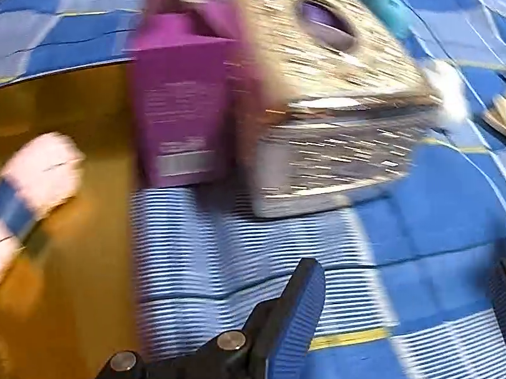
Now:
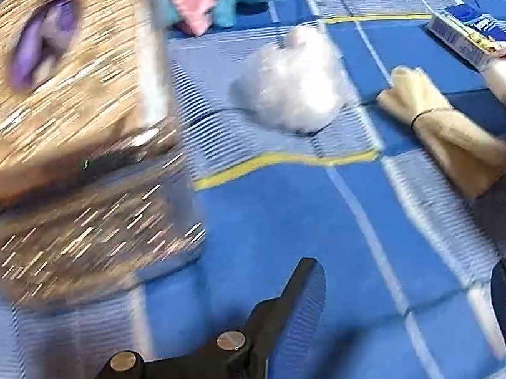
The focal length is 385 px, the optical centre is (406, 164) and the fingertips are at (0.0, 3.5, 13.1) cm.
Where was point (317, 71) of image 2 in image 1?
[455, 91]
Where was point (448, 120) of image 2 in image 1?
out of view
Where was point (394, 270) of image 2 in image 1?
out of view
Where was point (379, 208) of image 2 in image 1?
[496, 180]
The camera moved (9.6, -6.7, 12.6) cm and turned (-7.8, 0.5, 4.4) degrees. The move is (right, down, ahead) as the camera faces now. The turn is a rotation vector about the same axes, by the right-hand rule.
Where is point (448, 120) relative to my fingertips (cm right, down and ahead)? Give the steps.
In image 1: out of view, so can't triangulate
Estimated depth: about 26.3 cm
Right of the camera = (x - centre x) * depth / focal length = (448 - 406) * 26.3 / 385 = 2.9 cm
Down from the camera = (y - centre y) * depth / focal length = (120 - 164) * 26.3 / 385 = -3.0 cm
From the fingertips = (right, down, depth) - fingertips = (2.9, -3.0, 26.3) - (0.0, 3.5, 13.1) = (2.9, -6.5, 13.2) cm
Between the fingers? no
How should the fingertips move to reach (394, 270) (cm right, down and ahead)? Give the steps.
In image 1: out of view, so can't triangulate
Estimated depth: about 20.6 cm
Right of the camera = (x - centre x) * depth / focal length = (394 - 406) * 20.6 / 385 = -0.6 cm
Down from the camera = (y - centre y) * depth / focal length = (270 - 164) * 20.6 / 385 = 5.7 cm
From the fingertips = (right, down, depth) - fingertips = (-0.6, 5.7, 20.6) - (0.0, 3.5, 13.1) = (-0.6, 2.2, 7.5) cm
Between the fingers? no
